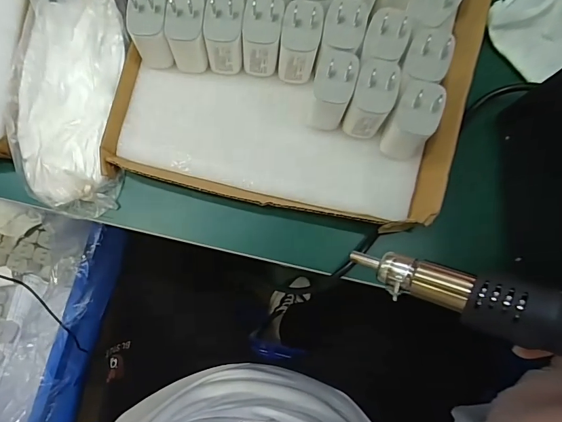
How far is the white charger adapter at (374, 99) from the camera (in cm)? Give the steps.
Edges: (386, 61), (360, 139)
Real size ~ 6.4 cm
Apparent size = sqrt((386 - 360)**2 + (139 - 61)**2) = 82 px
Focal length ~ 390 px
Depth = focal length * real size / apparent size = 390 * 6.4 / 82 = 30.4 cm
